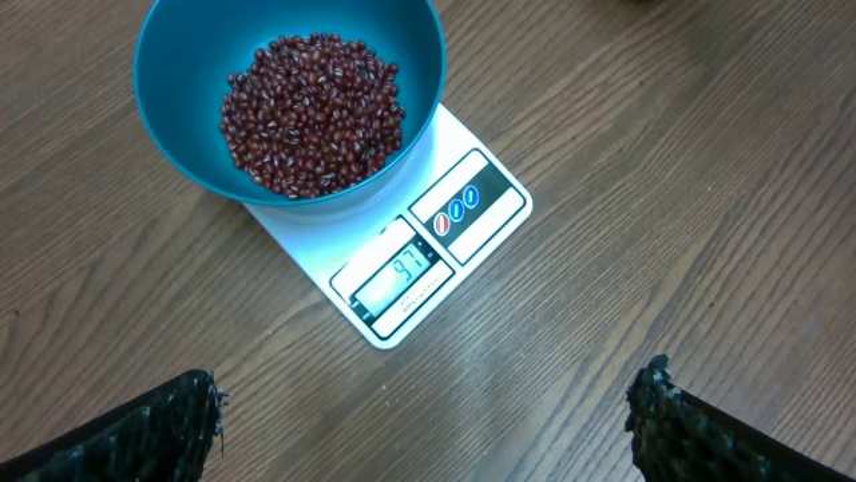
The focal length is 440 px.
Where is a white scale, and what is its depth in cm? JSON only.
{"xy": [388, 252], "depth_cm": 29.7}
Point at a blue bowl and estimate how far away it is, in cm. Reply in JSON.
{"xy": [201, 39], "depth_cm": 26.8}
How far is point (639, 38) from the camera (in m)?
0.361
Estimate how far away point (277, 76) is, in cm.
28.4
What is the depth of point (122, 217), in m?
0.317
